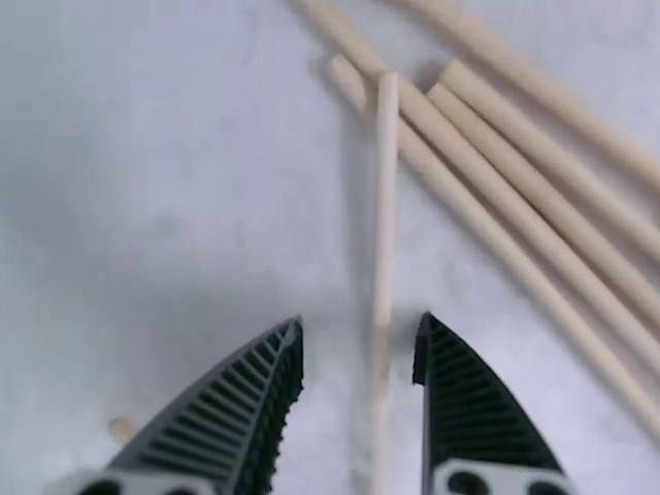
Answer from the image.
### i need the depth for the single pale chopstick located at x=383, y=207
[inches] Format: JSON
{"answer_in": 4.5}

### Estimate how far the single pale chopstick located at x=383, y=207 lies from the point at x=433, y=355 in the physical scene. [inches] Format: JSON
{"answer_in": 1.5}

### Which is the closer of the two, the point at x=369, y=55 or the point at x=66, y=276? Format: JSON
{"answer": "point at x=369, y=55"}

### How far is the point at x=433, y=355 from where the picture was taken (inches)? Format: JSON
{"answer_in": 4.3}

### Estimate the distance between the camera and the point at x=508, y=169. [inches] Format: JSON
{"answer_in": 4.4}

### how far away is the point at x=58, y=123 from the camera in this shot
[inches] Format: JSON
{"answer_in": 4.4}

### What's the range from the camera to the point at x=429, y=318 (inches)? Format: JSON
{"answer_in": 4.8}

